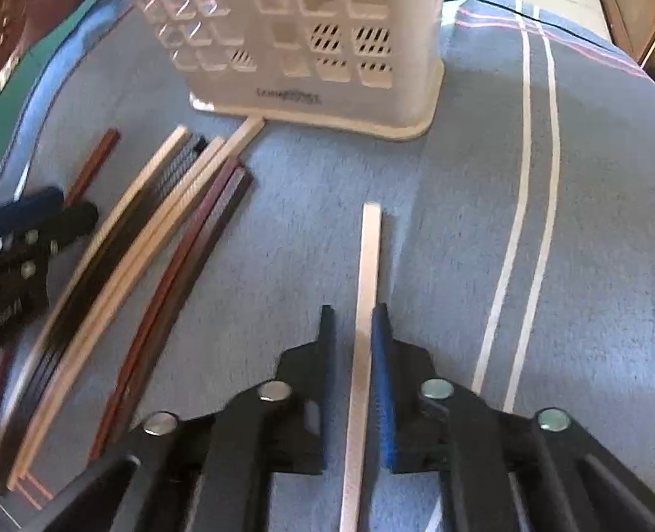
**Question:** Tell me the distance from the camera to point (594, 203).
**Answer:** 12.7 centimeters

**Question:** Tell me the distance from the camera to point (140, 114).
**Answer:** 19.2 centimeters

**Question:** Tell me the distance from the camera to point (39, 237).
**Answer:** 12.6 centimeters

**Question:** Tell me the distance from the camera to point (336, 169).
**Answer:** 15.9 centimeters

**Question:** Tell me the distance from the camera to point (282, 519).
**Answer:** 11.5 centimeters

